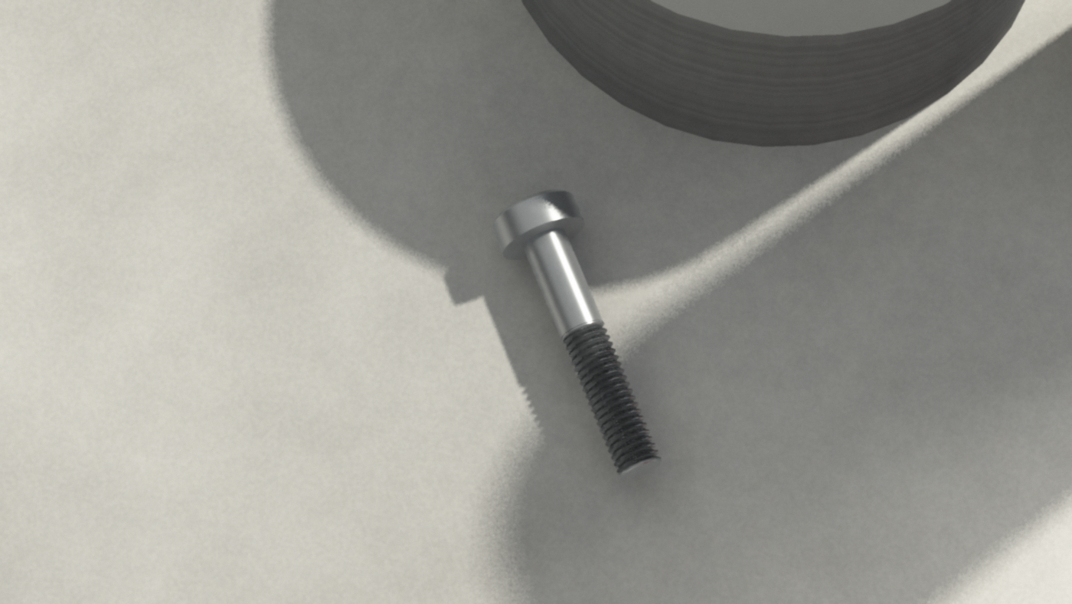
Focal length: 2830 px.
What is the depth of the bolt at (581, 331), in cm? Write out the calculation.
Actual span ≈ 5.1 cm
Endpoints: (526, 197), (641, 475)
Apparent span = √((641 − 526)² + (475 − 197)²) = 301 px
Depth = focal length × actual span ÷ apparent span = 2830 × 5.1 ÷ 301 = 48.0 cm
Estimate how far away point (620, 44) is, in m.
0.481
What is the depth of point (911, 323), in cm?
49.1
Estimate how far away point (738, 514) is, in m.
0.480
